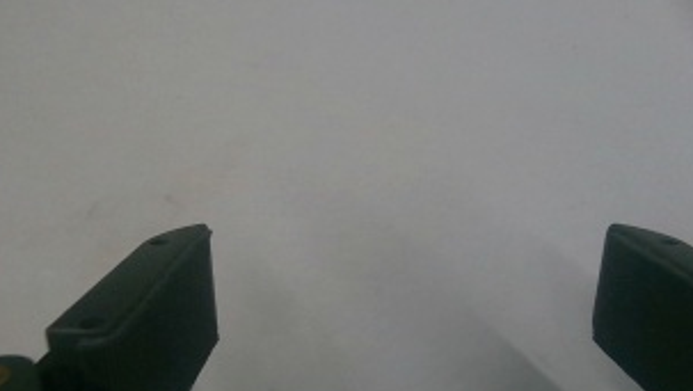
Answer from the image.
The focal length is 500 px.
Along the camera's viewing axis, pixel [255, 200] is 14.7cm out.
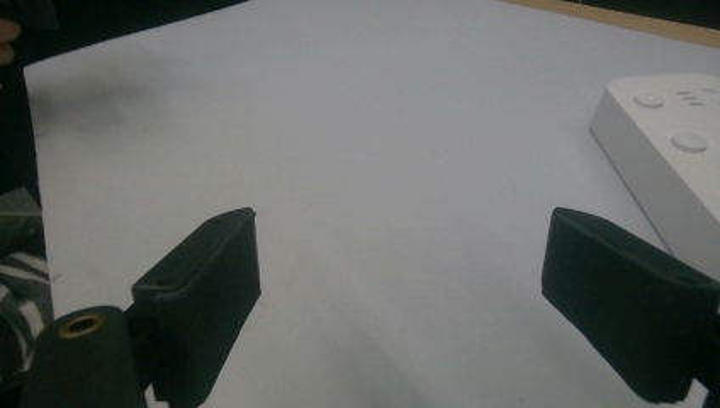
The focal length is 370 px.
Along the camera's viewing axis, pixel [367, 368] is 15.2cm out.
